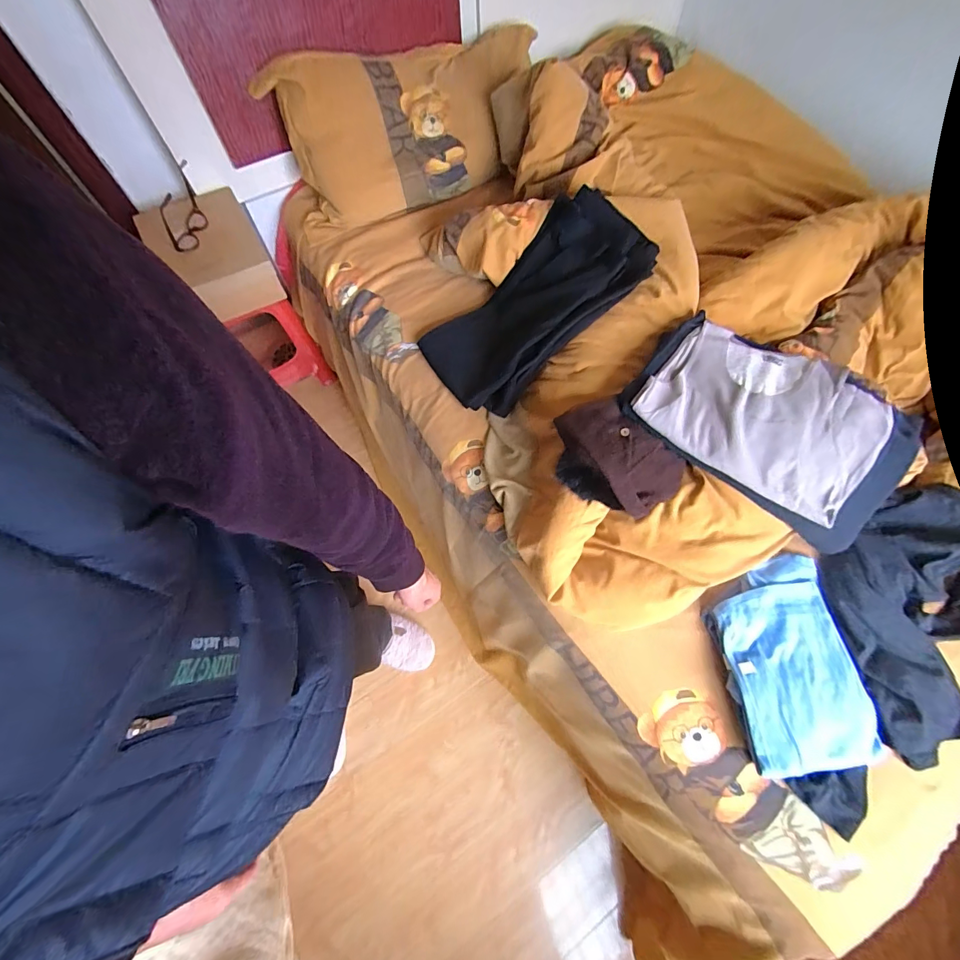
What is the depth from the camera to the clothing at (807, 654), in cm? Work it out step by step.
Opposite edges: (766, 561), (839, 771)
Actual span across the line of sight ≈ 39.6 cm
Apparent span = √((839 − 766)² + (771 − 561)²) = 222 px
Focal length ≈ 420 px
Distance = focal length × actual span / apparent span = 420 × 39.6 / 222 = 74.9 cm
